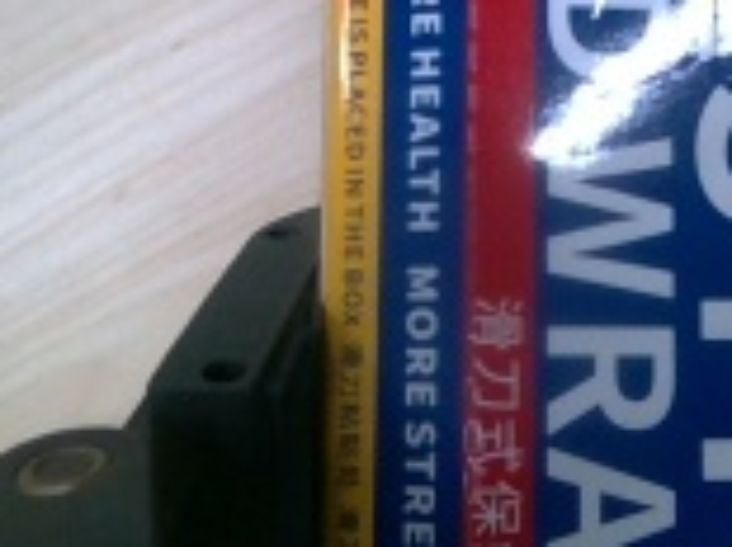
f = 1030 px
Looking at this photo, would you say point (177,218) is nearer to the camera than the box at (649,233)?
No

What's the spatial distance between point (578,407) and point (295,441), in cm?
2.3 cm

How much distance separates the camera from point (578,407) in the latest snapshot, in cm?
8.5 cm

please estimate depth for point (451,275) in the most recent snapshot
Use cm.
8.7 cm

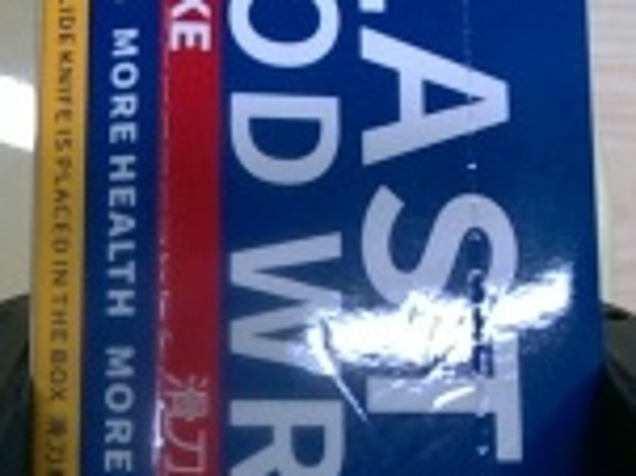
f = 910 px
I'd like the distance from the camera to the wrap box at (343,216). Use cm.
9.1 cm

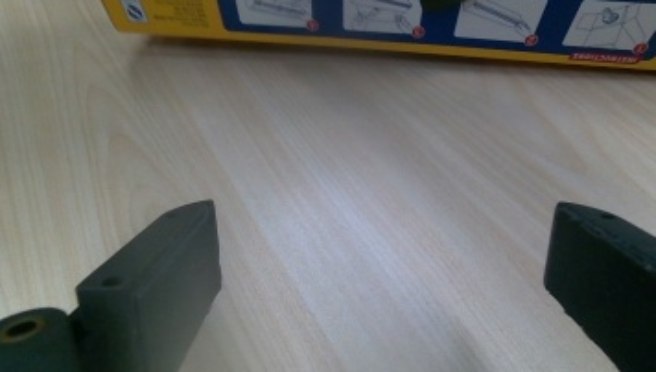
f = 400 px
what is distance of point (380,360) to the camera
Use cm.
13.5 cm

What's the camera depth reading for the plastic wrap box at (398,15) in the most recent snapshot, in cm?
18.9 cm

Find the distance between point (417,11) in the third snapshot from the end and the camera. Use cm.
8.9 cm

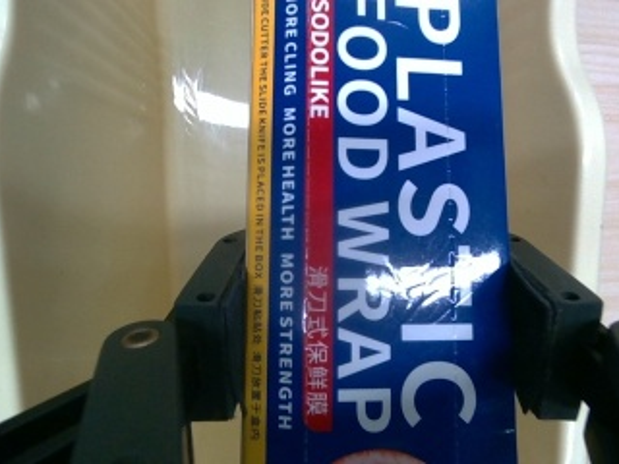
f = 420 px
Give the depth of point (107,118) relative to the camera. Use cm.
16.7 cm

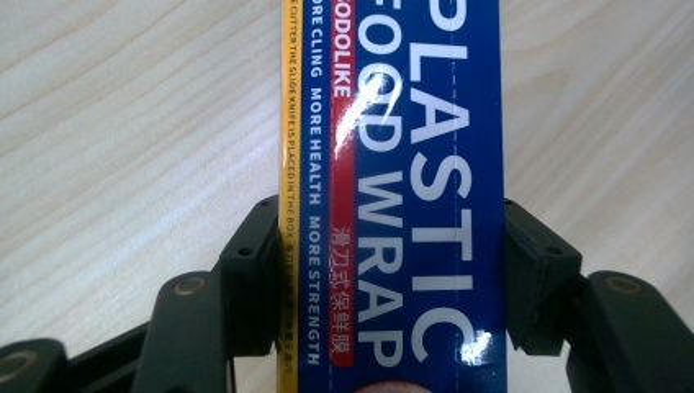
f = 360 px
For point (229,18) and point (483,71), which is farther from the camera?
Point (229,18)

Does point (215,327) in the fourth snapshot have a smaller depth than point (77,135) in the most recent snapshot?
Yes

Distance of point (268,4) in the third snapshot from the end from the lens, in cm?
19.6 cm

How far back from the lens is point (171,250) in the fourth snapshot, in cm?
24.9 cm

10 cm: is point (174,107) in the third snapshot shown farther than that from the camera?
Yes

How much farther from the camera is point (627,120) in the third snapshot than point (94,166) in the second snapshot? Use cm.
9.5 cm

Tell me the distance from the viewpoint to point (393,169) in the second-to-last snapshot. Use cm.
8.9 cm

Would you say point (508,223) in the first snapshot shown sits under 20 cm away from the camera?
Yes

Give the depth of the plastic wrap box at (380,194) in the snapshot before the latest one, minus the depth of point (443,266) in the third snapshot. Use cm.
-6.3 cm

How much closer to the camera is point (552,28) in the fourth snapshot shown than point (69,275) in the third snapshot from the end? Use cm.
3.5 cm

